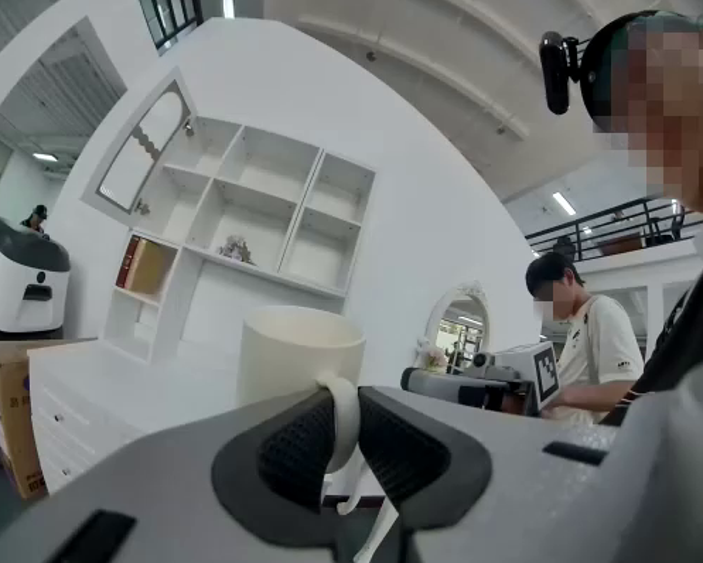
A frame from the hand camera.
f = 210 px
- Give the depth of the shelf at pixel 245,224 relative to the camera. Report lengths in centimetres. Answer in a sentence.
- In camera coordinates, the shelf at pixel 245,224 has a depth of 99.8cm.
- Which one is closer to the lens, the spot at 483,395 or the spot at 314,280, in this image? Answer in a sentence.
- Comparing the spot at 483,395 and the spot at 314,280, the smaller distance from the camera belongs to the spot at 483,395.
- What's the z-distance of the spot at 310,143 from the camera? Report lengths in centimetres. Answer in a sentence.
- Measured from the camera, the spot at 310,143 is 87.6cm away.
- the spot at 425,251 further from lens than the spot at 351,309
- yep
